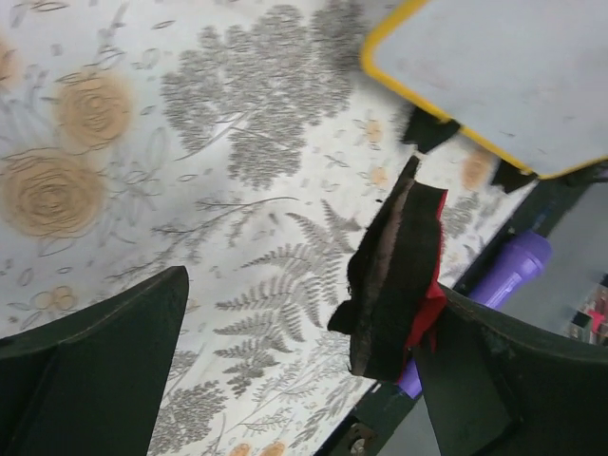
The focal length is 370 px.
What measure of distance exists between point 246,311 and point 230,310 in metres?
0.013

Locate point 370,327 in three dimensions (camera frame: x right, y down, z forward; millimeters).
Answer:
(22, 28, 110)

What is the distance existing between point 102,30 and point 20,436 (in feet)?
0.484

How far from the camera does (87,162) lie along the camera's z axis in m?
0.164

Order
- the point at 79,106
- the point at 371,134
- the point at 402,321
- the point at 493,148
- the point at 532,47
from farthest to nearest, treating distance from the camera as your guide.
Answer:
the point at 493,148 → the point at 371,134 → the point at 532,47 → the point at 79,106 → the point at 402,321

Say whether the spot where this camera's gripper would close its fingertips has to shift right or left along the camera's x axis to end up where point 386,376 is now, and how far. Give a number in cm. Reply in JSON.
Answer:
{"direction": "right", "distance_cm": 2.9}

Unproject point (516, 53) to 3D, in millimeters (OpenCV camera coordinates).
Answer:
(123, -99, 206)

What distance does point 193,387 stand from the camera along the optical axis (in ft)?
0.814

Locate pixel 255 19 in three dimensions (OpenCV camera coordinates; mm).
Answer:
(-20, -104, 181)

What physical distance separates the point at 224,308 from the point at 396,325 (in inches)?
5.98

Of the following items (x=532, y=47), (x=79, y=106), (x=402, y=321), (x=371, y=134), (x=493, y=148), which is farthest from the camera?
(x=493, y=148)

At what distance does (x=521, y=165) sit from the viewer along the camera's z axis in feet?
1.129

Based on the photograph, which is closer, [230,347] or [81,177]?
[81,177]

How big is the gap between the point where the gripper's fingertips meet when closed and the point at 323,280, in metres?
0.134

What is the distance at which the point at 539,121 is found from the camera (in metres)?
0.275

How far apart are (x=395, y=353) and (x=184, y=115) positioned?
0.143m

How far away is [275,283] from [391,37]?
0.162 m

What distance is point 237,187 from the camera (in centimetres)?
21.1

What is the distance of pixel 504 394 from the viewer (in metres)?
0.075

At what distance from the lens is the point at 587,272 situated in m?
0.694

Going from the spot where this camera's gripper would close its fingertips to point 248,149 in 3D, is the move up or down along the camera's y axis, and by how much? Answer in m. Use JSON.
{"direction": "up", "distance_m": 0.063}

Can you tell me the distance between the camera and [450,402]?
0.102m

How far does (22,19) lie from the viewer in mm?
135

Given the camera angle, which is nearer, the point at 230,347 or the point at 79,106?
the point at 79,106

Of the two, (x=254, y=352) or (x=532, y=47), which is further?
(x=254, y=352)

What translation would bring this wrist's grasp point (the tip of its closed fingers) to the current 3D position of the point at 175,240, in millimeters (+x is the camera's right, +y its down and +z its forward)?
(-64, -13, 52)

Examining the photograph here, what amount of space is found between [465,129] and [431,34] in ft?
0.356
